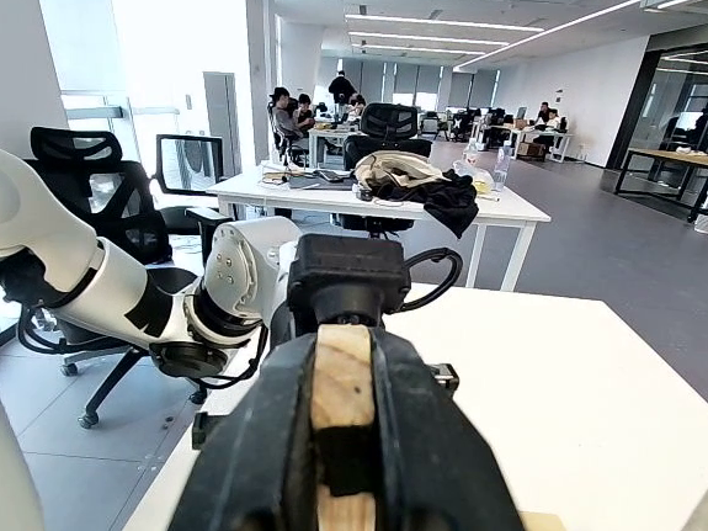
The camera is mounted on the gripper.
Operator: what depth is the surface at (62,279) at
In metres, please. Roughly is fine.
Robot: The depth is 0.27 metres.
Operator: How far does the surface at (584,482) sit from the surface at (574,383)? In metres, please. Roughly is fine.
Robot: Best guess: 0.17 metres.
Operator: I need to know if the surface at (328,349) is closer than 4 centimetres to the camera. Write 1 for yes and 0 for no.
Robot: 0
